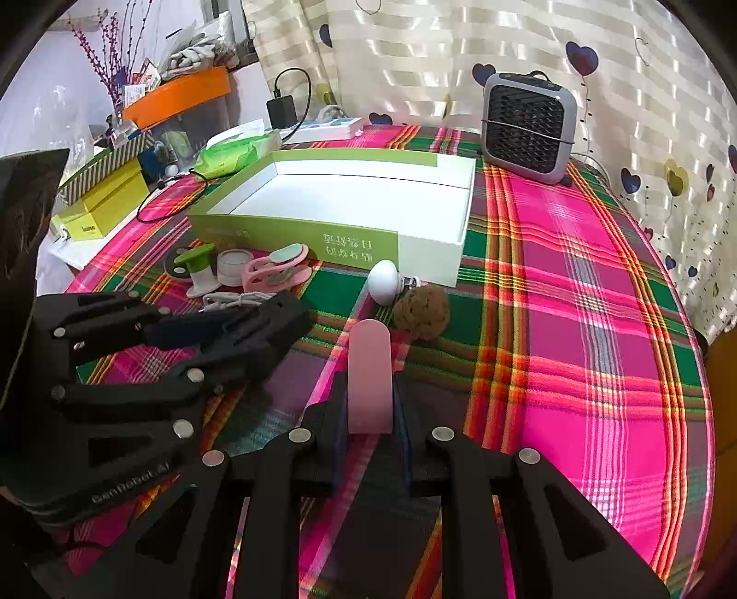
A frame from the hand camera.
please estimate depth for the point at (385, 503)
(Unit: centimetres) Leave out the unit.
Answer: 9.9
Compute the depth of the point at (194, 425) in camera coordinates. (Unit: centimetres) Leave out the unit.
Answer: 8.0
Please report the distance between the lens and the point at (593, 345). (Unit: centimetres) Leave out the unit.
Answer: 13.4
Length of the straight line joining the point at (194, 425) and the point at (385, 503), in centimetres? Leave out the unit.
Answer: 8.2
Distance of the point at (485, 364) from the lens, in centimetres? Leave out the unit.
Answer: 13.7
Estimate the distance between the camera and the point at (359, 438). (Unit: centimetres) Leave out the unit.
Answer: 12.0
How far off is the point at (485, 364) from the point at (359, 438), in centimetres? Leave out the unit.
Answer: 7.4
